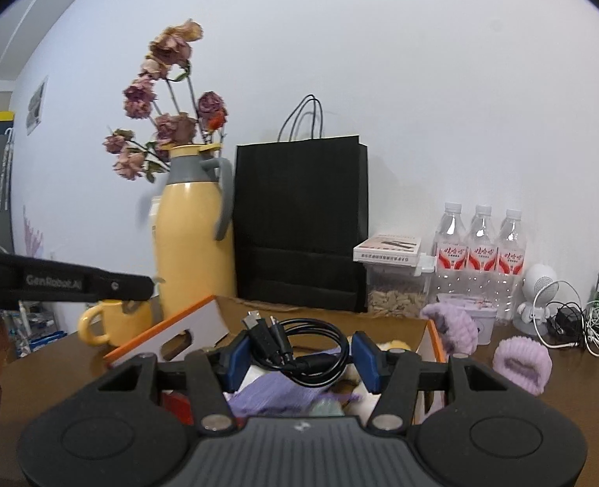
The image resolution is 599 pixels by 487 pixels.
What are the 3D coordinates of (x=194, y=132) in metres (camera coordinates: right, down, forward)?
(-0.201, -0.216, 0.505)

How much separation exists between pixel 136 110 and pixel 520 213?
0.811 meters

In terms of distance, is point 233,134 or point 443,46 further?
point 233,134

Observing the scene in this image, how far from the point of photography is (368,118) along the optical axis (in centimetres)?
54.3

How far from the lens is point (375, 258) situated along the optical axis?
0.422m

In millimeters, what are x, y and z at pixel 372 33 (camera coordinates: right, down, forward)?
(155, -464, 500)

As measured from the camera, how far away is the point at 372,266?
0.448m

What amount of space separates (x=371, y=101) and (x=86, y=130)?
1.109 meters

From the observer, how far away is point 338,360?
0.131 metres

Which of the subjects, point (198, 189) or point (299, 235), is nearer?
point (198, 189)

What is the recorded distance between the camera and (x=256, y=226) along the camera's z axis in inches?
21.75

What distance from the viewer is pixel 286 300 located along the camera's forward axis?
0.539 m

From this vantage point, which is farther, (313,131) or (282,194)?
(313,131)

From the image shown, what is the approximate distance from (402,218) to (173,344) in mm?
461

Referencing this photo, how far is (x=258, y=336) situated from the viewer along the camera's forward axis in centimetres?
12.9

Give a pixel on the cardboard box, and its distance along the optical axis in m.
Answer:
(385,325), 0.362 m

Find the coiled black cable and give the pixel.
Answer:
(299, 348)

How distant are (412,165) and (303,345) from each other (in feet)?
1.295

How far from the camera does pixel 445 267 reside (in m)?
0.480
